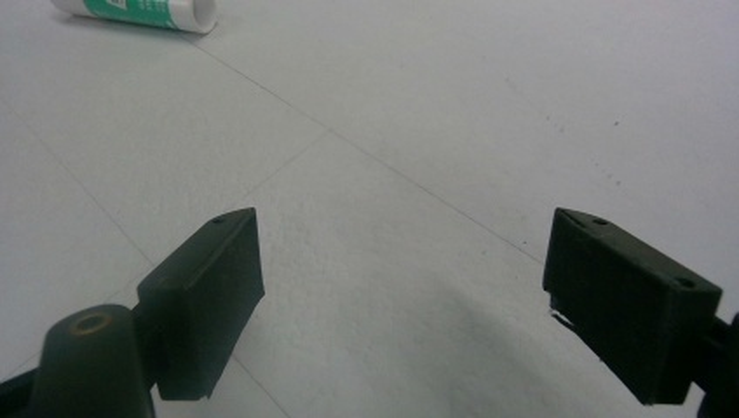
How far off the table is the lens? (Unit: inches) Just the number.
5.0
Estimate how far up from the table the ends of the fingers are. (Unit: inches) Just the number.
1.2
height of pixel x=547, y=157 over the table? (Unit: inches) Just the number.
0.0
